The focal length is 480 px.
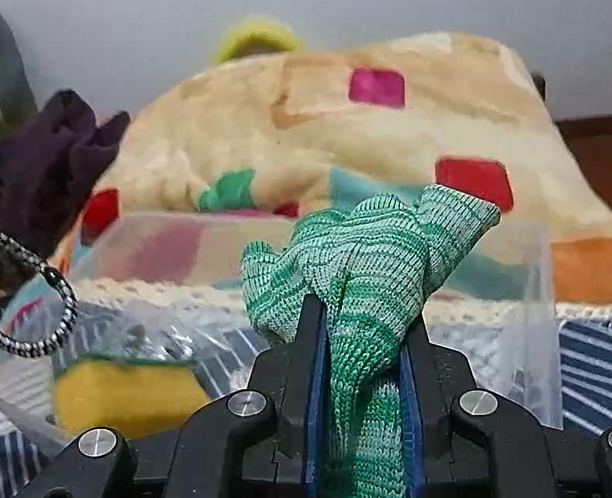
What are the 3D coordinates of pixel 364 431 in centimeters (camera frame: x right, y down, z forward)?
(1.1, 3.8, 9.6)

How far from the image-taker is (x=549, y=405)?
0.141 metres

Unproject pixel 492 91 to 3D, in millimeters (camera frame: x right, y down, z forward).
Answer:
(282, -237, 665)

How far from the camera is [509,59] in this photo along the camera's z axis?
71.0 cm

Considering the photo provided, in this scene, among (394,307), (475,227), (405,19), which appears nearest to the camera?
(394,307)

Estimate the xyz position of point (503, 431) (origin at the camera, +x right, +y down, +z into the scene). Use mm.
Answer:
(32, 31, 71)

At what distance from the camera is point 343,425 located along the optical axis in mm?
96

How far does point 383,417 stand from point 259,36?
149.1 centimetres

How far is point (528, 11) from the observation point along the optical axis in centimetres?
129.1

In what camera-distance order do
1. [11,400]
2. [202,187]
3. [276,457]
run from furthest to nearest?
[202,187] > [11,400] > [276,457]

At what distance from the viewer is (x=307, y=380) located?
8.8cm

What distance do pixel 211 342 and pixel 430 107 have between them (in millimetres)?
495

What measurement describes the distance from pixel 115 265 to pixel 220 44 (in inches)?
53.03

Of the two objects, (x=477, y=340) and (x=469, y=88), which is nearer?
(x=477, y=340)

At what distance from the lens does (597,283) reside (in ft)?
1.210

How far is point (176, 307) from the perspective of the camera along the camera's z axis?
1.086 ft

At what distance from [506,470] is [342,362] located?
0.044 m

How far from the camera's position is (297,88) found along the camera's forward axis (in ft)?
2.346

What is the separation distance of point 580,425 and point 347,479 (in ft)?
0.520

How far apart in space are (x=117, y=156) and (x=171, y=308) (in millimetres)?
497

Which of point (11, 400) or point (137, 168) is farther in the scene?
point (137, 168)

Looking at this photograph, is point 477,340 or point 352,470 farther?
point 477,340

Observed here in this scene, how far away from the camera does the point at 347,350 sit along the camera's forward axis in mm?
101
